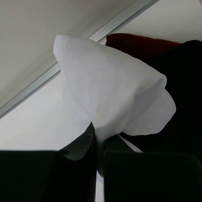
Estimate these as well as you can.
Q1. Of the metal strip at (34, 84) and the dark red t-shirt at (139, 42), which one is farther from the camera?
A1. metal strip

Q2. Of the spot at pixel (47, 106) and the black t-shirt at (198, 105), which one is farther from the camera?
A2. spot at pixel (47, 106)

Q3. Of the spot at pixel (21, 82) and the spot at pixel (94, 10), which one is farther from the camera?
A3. spot at pixel (21, 82)

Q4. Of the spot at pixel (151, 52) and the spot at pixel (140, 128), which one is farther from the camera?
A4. spot at pixel (151, 52)

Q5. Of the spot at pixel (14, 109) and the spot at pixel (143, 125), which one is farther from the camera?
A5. spot at pixel (14, 109)

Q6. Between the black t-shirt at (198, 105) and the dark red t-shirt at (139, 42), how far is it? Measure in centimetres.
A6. 13.5

